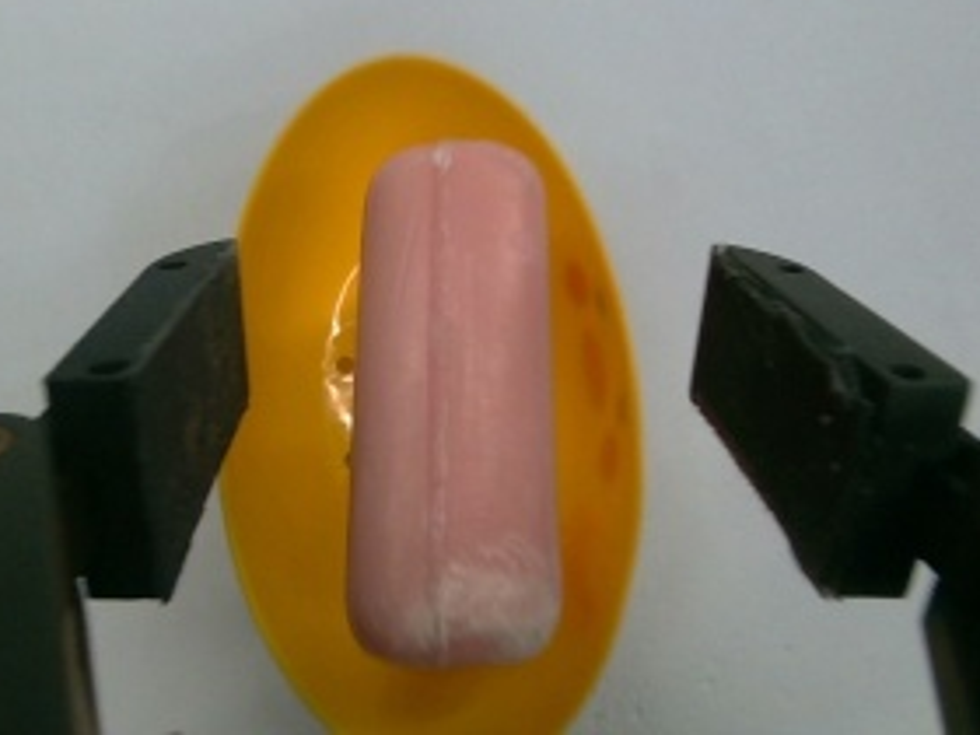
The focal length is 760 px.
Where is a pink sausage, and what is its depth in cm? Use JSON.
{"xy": [453, 551], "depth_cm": 9.7}
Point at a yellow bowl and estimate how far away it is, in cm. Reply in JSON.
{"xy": [400, 103], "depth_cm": 15.5}
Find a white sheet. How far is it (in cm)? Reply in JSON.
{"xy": [838, 82], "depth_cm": 22.0}
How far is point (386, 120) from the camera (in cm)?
15.6
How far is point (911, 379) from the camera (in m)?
0.070
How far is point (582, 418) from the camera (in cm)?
13.9
